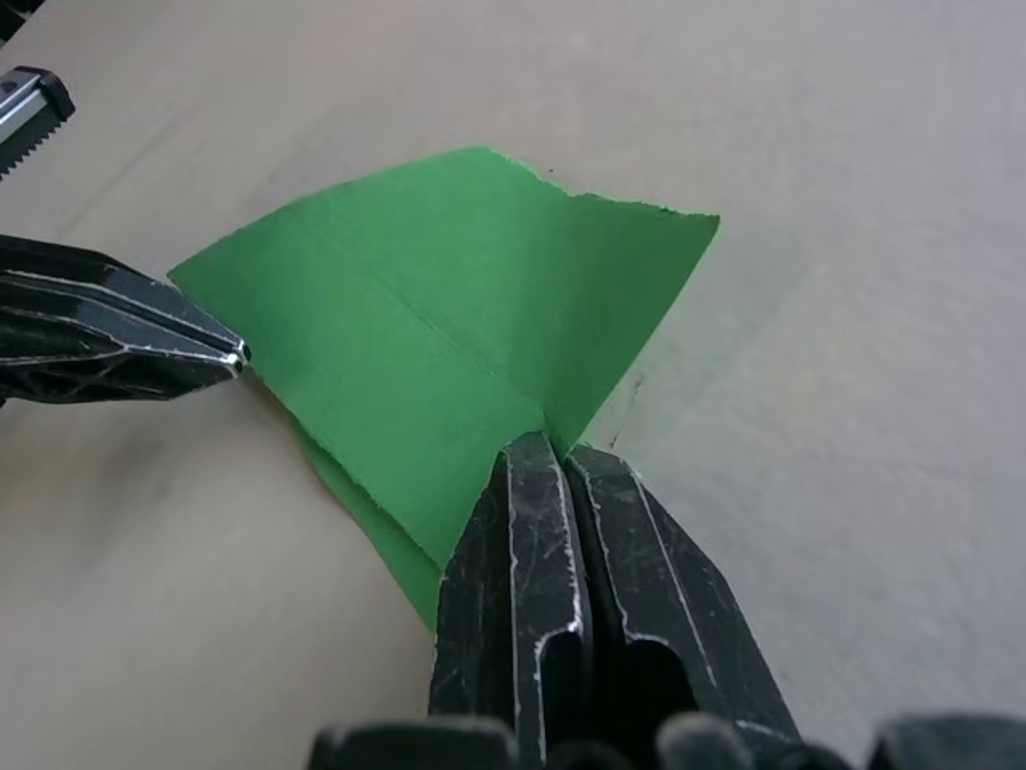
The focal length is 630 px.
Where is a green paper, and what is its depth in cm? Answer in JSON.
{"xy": [443, 305], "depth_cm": 13.3}
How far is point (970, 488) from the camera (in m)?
0.083
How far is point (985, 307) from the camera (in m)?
0.093
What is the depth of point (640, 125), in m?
0.141
